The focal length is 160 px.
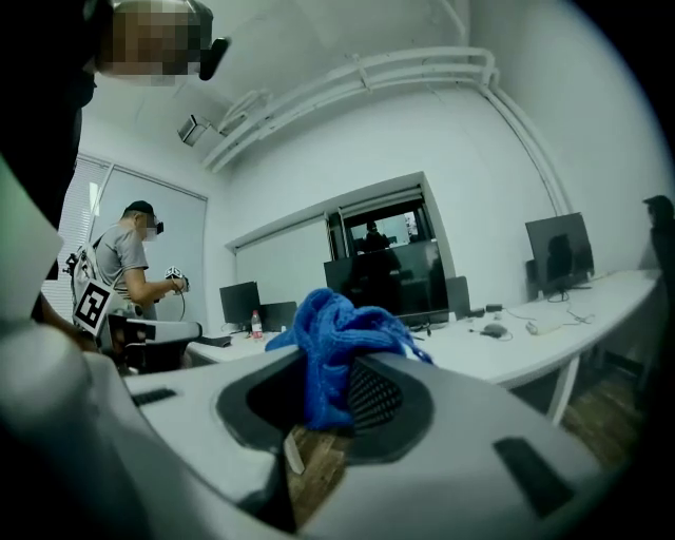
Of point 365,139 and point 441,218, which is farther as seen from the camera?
point 365,139

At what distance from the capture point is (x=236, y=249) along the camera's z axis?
1.847 meters

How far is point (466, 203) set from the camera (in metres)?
0.813

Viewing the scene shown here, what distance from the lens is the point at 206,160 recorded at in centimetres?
145.1

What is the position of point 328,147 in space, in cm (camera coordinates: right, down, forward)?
(-1.2, -112.9, 127.8)

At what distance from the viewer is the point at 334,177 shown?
3.978ft

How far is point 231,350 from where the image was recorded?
82.1cm

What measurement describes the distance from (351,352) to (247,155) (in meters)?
2.668

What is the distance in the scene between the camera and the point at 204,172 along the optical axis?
154.4 centimetres

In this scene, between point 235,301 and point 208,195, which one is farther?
point 208,195

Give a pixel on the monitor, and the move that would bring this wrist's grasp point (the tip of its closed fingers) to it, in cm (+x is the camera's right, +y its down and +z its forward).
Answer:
[385, 277], offset (28.6, -0.2, 66.5)

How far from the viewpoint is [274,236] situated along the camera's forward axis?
5.246 ft

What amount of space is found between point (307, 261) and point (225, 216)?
1.376 m

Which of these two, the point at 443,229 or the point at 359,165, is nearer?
the point at 443,229

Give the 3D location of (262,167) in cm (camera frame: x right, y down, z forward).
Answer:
(-80.8, -120.2, 162.8)

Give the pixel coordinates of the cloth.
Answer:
(331, 343)

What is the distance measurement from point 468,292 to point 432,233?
559 millimetres

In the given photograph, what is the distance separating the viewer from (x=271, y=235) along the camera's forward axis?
5.321 feet

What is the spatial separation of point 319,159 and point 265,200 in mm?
681
